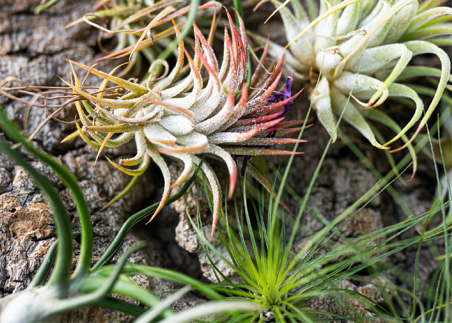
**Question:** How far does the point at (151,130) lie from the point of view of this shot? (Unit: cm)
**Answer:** 14.6 centimetres

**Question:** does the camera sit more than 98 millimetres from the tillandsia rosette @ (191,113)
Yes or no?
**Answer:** yes

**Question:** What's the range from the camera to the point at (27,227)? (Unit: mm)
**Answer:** 147 millimetres

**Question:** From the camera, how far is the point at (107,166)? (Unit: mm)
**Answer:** 176 millimetres

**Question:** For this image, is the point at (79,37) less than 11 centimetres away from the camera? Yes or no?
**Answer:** no

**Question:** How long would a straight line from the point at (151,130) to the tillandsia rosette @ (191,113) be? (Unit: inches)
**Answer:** 0.8 inches

